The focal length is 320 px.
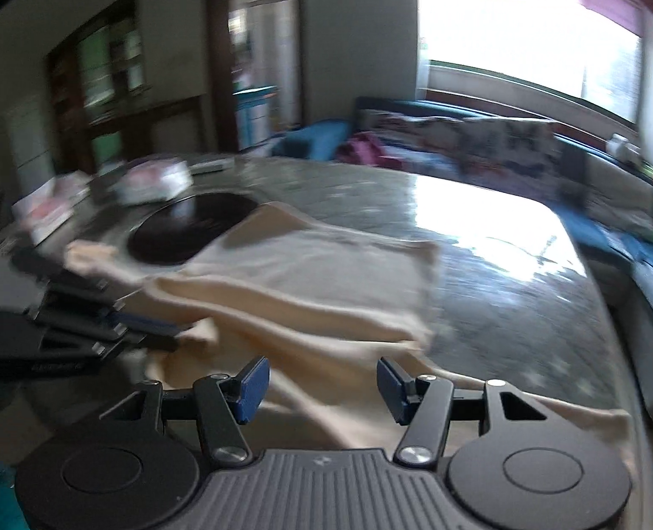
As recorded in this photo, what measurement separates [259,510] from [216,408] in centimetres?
3.7

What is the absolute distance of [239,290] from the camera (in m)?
0.296

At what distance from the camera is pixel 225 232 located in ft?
1.456

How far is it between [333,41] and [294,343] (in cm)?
215.1

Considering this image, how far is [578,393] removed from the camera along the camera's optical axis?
8.14 inches

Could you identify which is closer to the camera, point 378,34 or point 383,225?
point 383,225

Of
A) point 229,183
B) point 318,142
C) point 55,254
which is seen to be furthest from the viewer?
point 318,142

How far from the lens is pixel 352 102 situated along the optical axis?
192.3 cm

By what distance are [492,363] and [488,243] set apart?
8.96 inches

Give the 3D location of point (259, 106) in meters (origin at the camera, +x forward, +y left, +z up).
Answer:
(3.179, 0.743, 1.799)

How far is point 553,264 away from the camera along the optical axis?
1.241ft

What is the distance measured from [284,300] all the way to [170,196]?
399 millimetres

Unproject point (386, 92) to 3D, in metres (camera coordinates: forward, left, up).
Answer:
(1.823, -0.394, 1.144)

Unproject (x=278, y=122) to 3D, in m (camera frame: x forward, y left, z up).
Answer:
(4.138, 0.676, 2.041)

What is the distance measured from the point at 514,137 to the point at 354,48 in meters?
1.150

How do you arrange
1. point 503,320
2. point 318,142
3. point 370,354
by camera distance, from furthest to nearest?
point 318,142
point 503,320
point 370,354

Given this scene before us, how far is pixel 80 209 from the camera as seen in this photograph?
1.833ft

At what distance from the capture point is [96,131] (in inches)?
74.70

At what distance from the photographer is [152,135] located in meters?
2.473

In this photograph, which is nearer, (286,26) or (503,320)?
(503,320)

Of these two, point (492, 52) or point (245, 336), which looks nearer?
point (245, 336)

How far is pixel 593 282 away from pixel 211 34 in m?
2.702

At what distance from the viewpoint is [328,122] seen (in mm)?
1780
